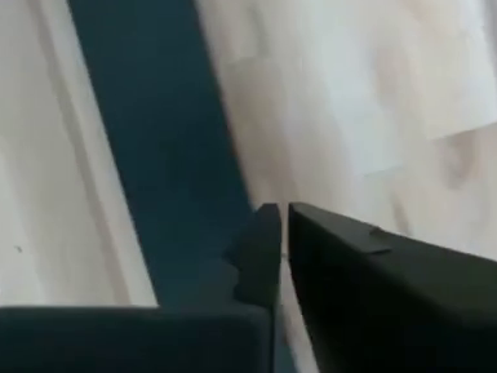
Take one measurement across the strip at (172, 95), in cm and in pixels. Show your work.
Real span ≈ 6.1 cm
Edges: (102, 115), (217, 83)
Apparent span = √((217 - 102)² + (115 - 83)²) = 119 px
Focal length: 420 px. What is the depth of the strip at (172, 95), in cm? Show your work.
Depth = focal length · real span / apparent span = 420 · 6.1 / 119 = 21.5 cm
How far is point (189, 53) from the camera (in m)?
0.213
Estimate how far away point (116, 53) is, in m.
0.212
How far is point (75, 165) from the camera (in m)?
0.217
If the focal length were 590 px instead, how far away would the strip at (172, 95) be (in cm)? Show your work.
Depth = focal length · real span / apparent span = 590 · 6.1 / 119 = 30.2 cm
